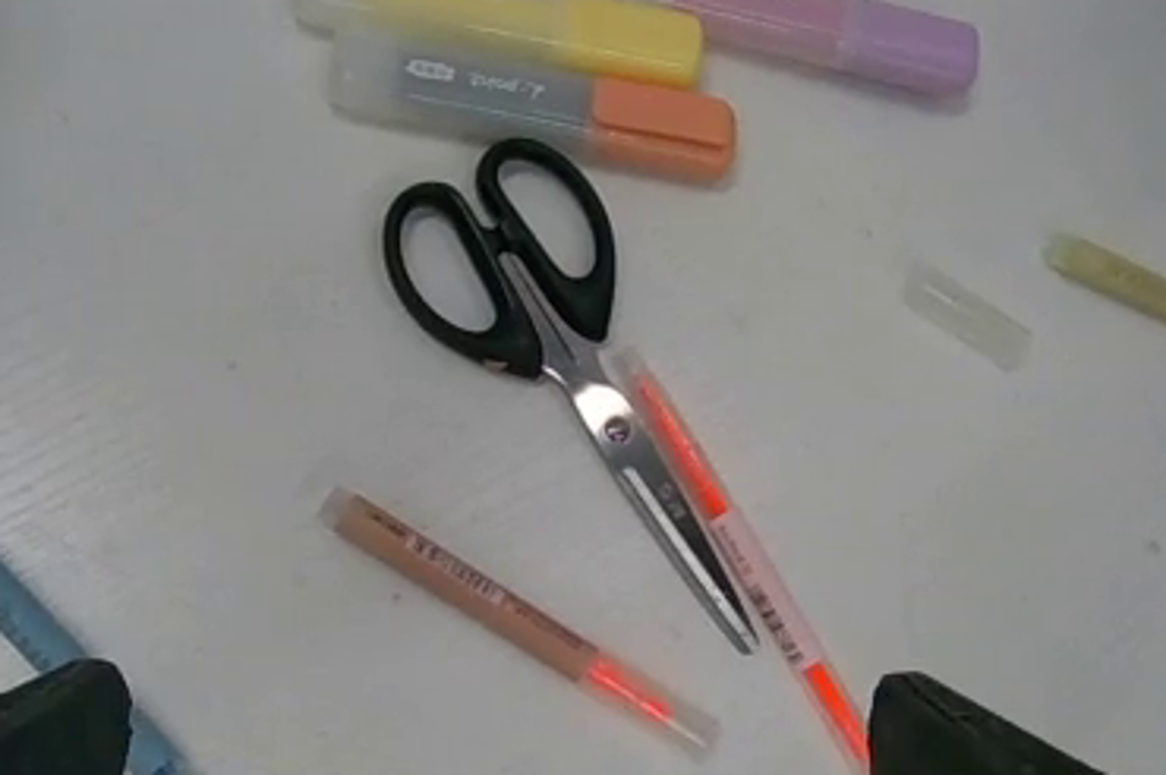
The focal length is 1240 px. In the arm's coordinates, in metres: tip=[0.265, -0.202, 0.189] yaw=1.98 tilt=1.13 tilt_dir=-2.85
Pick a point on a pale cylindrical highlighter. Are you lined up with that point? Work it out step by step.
Pale cylindrical highlighter: at (348, 515)
Going straight down, the gripper lands at: (350, 769)
Offset right in the picture ≈ -0.004 m
Offset up in the picture ≈ 0.064 m
Picture right, in the arm's axes = (cos(yaw), sin(yaw)) = (cos(1.98), sin(1.98)) = (-0.398, 0.917)
Picture up, in the arm's axes = (-sin(yaw), cos(yaw)) = (-0.917, -0.398)
Move = offset right · picture right + offset up · picture up = -0.004 · (-0.398, 0.917) + 0.064 · (-0.917, -0.398) = (-0.057, -0.029) m
New position = tip + move = (0.265, -0.202) + (-0.057, -0.029) = (0.208, -0.231) m
Distance to move = √((-0.057)² + (-0.029)²) = 0.064 m
Lined up (within 0.02 m)? 0.064 ≥ 0.02, so no
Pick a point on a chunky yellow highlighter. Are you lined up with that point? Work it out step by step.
Chunky yellow highlighter: at (581, 29)
Going straight down, the gripper lands at: (350, 769)
Offset right in the picture ≈ 0.054 m
Offset up in the picture ≈ 0.205 m
Picture right, in the arm's axes = (cos(yaw), sin(yaw)) = (cos(1.98), sin(1.98)) = (-0.398, 0.917)
Picture up, in the arm's axes = (-sin(yaw), cos(yaw)) = (-0.917, -0.398)
Move = offset right · picture right + offset up · picture up = 0.054 · (-0.398, 0.917) + 0.205 · (-0.917, -0.398) = (-0.209, -0.032) m
New position = tip + move = (0.265, -0.202) + (-0.209, -0.032) = (0.056, -0.234) m
Distance to move = √((-0.209)² + (-0.032)²) = 0.211 m
Lined up (within 0.02 m)? 0.211 ≥ 0.02, so no
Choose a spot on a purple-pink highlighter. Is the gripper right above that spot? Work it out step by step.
Purple-pink highlighter: at (770, 14)
Going straight down, the gripper lands at: (350, 769)
Offset right in the picture ≈ 0.113 m
Offset up in the picture ≈ 0.222 m
Picture right, in the arm's axes = (cos(yaw), sin(yaw)) = (cos(1.98), sin(1.98)) = (-0.398, 0.917)
Picture up, in the arm's axes = (-sin(yaw), cos(yaw)) = (-0.917, -0.398)
Move = offset right · picture right + offset up · picture up = 0.113 · (-0.398, 0.917) + 0.222 · (-0.917, -0.398) = (-0.249, 0.015) m
New position = tip + move = (0.265, -0.202) + (-0.249, 0.015) = (0.016, -0.187) m
Distance to move = √((-0.249)² + 0.015²) = 0.249 m
Lined up (within 0.02 m)? 0.249 ≥ 0.02, so no
